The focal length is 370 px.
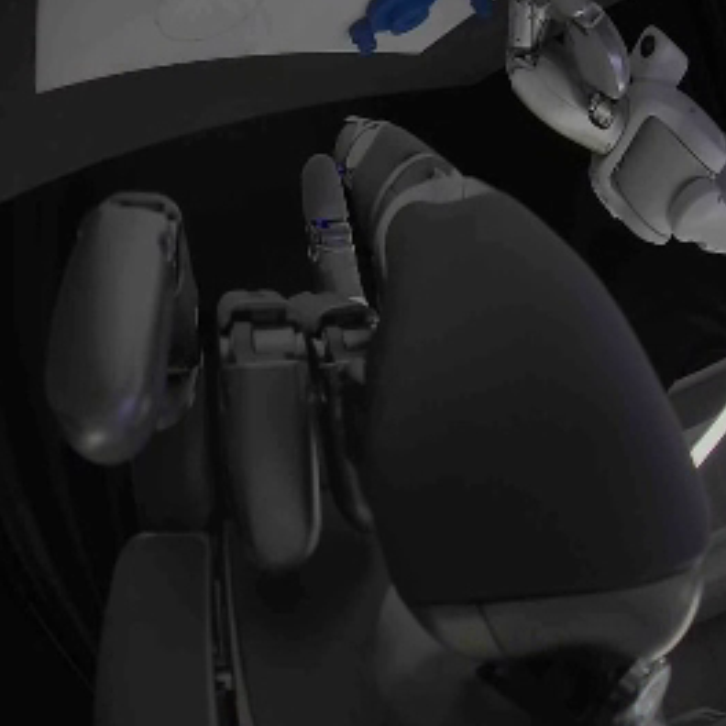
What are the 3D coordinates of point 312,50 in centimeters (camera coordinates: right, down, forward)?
(-4.9, -20.5, 25.9)

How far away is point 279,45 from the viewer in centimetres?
22.6

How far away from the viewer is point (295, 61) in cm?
26.9

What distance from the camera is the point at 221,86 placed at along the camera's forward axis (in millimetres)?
247

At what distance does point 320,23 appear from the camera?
222 millimetres

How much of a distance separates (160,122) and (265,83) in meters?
0.097

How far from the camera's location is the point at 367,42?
24.8 cm

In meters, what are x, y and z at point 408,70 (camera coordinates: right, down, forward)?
(0.057, -0.323, 0.436)

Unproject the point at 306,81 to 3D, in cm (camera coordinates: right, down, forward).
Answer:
(-6.3, -22.1, 32.0)

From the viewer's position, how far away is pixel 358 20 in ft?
0.782

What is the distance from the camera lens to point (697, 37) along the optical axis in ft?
2.260

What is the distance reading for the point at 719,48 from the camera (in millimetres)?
667

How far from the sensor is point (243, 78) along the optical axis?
0.252 metres
